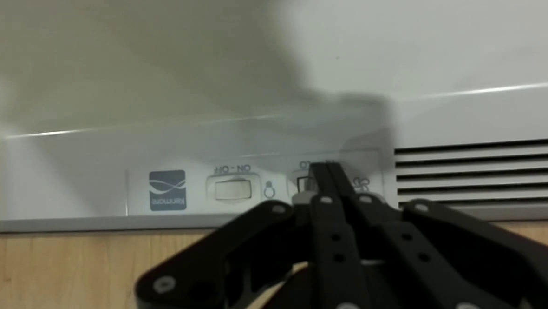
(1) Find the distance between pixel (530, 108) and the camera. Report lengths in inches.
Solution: 6.3 inches.
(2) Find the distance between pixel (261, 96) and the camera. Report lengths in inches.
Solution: 6.8 inches.
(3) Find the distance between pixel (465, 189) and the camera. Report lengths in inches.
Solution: 6.6 inches.
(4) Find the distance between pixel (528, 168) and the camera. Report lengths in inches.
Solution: 6.3 inches.
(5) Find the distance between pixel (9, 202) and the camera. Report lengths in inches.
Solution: 8.5 inches.
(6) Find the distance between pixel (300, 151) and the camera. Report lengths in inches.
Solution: 7.1 inches.
